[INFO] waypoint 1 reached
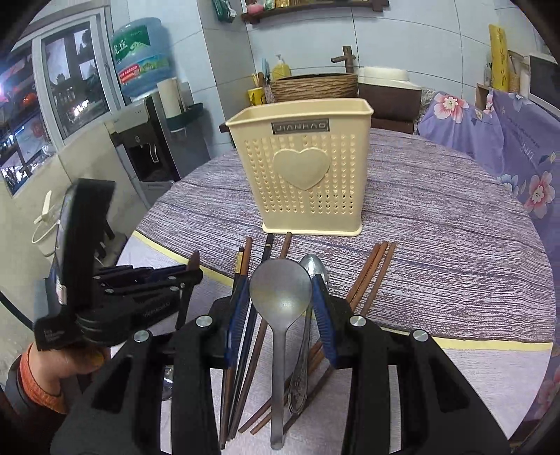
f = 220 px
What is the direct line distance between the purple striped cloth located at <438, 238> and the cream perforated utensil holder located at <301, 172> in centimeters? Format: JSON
{"estimate_cm": 19.8}
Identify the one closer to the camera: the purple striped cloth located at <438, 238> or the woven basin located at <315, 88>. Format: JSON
{"estimate": "purple striped cloth"}
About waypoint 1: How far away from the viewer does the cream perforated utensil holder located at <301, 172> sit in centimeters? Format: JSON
{"estimate_cm": 21.3}
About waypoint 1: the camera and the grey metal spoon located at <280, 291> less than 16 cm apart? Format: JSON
{"estimate": true}
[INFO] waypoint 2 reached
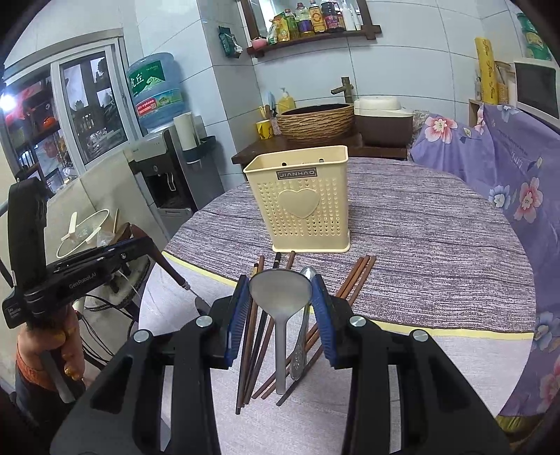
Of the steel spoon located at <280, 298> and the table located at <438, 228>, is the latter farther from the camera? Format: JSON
{"estimate": true}
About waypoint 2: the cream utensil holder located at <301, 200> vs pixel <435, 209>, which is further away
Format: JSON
{"estimate": "pixel <435, 209>"}
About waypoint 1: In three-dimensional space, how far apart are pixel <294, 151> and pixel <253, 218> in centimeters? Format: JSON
{"estimate_cm": 14.6}
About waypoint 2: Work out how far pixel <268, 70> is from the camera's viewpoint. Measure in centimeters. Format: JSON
{"estimate_cm": 105.6}
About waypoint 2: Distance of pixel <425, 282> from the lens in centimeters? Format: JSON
{"estimate_cm": 24.4}
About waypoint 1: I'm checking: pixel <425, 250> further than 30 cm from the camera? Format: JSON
{"estimate": false}
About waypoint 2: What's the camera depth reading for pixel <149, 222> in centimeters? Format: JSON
{"estimate_cm": 108.2}
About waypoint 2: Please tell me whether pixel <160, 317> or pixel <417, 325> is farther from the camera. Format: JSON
{"estimate": "pixel <160, 317>"}
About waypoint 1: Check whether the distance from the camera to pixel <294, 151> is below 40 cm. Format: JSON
{"estimate": true}
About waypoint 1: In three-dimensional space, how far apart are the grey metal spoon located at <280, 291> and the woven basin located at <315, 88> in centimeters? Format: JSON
{"estimate_cm": 76.3}
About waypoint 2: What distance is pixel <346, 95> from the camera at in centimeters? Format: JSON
{"estimate_cm": 94.7}
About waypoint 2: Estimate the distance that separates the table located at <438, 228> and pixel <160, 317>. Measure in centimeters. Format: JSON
{"estimate_cm": 50.9}
